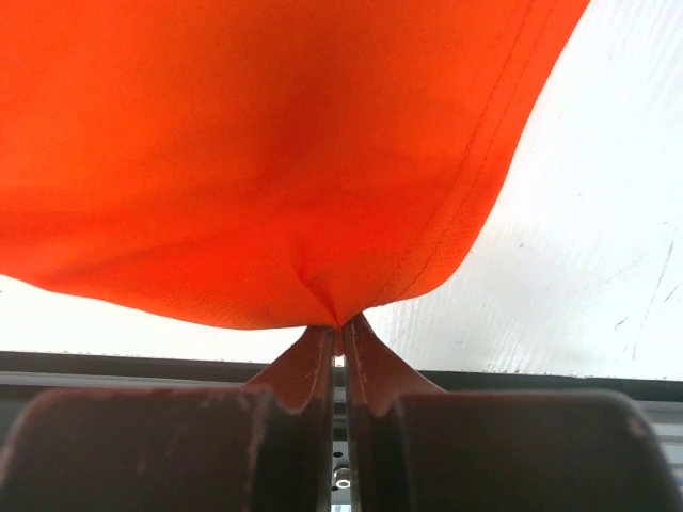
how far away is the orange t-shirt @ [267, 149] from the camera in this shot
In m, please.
approx. 0.149 m

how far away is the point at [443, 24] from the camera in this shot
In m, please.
approx. 0.129 m

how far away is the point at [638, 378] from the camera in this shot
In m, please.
approx. 0.223 m

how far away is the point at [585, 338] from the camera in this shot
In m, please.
approx. 0.207 m

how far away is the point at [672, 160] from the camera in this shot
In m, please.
approx. 0.156 m

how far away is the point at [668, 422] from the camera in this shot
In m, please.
approx. 0.233 m

